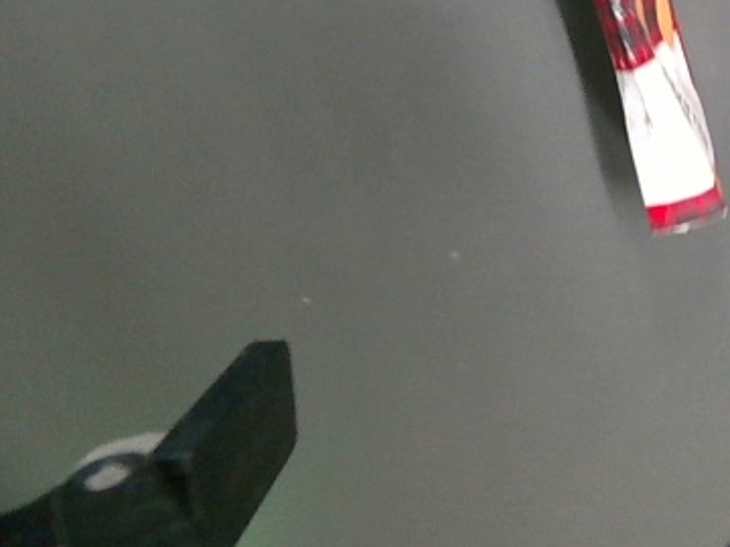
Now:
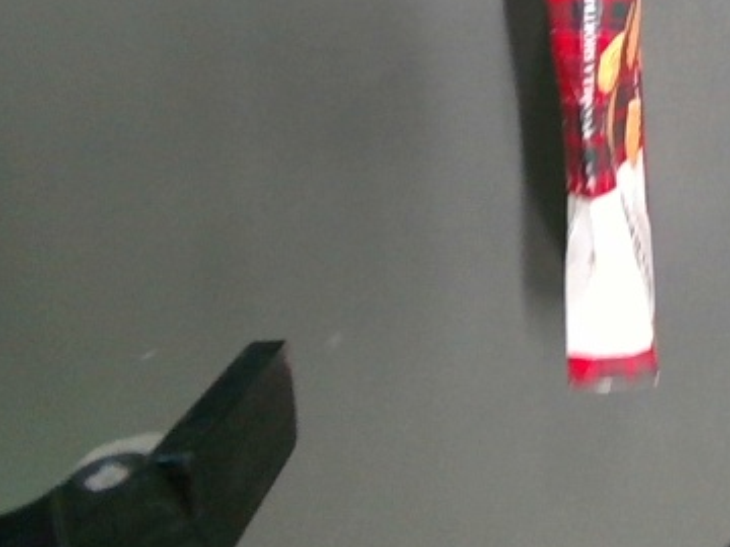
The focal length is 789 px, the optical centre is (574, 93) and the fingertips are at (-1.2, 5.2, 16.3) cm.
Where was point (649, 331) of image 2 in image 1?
[711, 175]
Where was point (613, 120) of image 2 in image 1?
[642, 6]
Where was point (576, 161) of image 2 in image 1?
[616, 41]
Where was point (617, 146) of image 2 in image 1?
[651, 28]
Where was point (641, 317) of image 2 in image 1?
[701, 163]
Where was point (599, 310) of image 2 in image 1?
[664, 162]
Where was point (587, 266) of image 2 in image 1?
[644, 126]
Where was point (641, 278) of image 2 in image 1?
[695, 134]
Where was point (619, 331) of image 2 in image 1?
[684, 176]
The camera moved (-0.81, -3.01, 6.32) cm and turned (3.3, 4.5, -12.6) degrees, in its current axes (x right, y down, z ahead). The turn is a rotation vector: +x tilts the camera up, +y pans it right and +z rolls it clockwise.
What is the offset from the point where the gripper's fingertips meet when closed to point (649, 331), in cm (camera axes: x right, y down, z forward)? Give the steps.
Match in image 1: (711, 175)
Lens distortion: small
Corrected for the turn = (711, 175) rotated by (-3.3, -4.5, 12.6) degrees = (623, 241)
Shift in y = 241 − 331 = -90 px
Pixels from centre = 241 − 93 = 148 px
Depth = (focal length × move down − pixels from centre × move ahead) ÷ shift = (789 × (-3.01) − 148 × 6.32) ÷ (-90) = (-2374.89 − 935.36) ÷ (-90) = -3310.25 ÷ (-90) = 36.8 cm
Right of the camera = (x − centre x) × depth ÷ focal length = (649 − 574) × 36.8 ÷ 789 = 3.5 cm
Down from the camera = (y − centre y) × depth ÷ focal length = (331 − 93) × 36.8 ÷ 789 = 11.1 cm
From the fingertips = (right, down, depth) − fingertips = (3.5, 11.1, 36.8) − (-1.2, 5.2, 16.3) = (4.7, 5.9, 20.5) cm
Between the fingers? no
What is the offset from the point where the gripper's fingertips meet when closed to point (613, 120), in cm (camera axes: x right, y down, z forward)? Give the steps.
Match in image 1: (642, 6)
Lens distortion: small
Corrected for the turn = (642, 6) rotated by (-3.3, -4.5, 12.6) degrees = (592, 62)
Shift in y = 62 − 120 = -58 px
Pixels from centre = 62 − 93 = -31 px
Depth = (focal length × move down − pixels from centre × move ahead) ÷ shift = (789 × (-3.01) − (-31) × 6.32) ÷ (-58) = (-2374.89 − (-195.92)) ÷ (-58) = -2178.97 ÷ (-58) = 37.6 cm
Right of the camera = (x − centre x) × depth ÷ focal length = (613 − 574) × 37.6 ÷ 789 = 1.9 cm
Down from the camera = (y − centre y) × depth ÷ focal length = (120 − 93) × 37.6 ÷ 789 = 1.3 cm
From the fingertips = (right, down, depth) − fingertips = (1.9, 1.3, 37.6) − (-1.2, 5.2, 16.3) = (3.1, -3.9, 21.3) cm
Between the fingers? no
